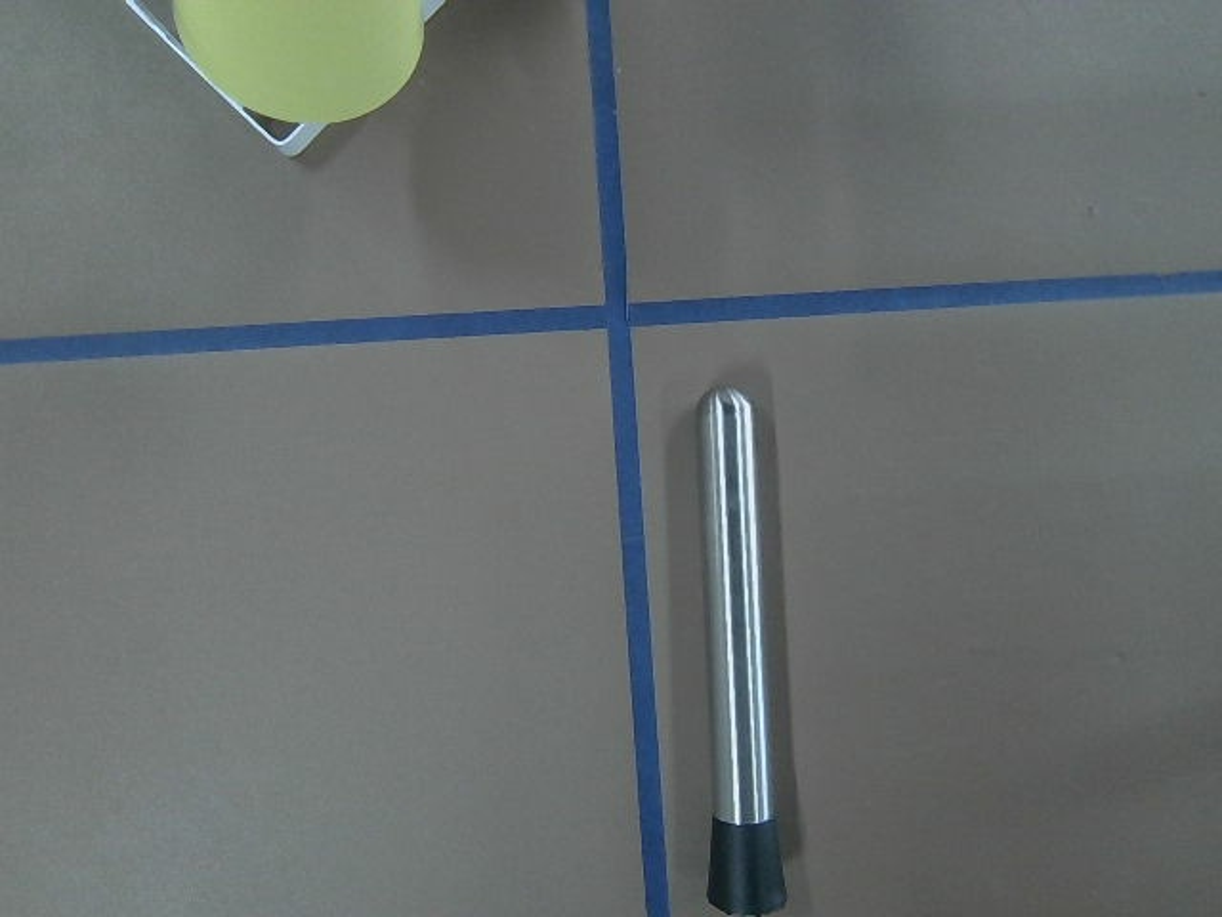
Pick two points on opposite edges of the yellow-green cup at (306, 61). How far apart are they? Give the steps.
True size ≈ 6.7 cm
Endpoints: (197, 61), (417, 61)
Apparent size = 417 - 197 = 220 px
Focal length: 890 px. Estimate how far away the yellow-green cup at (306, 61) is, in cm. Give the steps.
Distance from the camera = focal length × true size / apparent size = 890 × 6.7 / 220 = 27.1 cm
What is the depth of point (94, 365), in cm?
36.0
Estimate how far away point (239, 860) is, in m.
0.37
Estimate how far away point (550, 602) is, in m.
0.37
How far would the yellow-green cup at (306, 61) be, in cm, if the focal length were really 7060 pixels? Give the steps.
Distance from the camera = focal length × true size / apparent size = 7060 × 6.7 / 220 = 215.0 cm
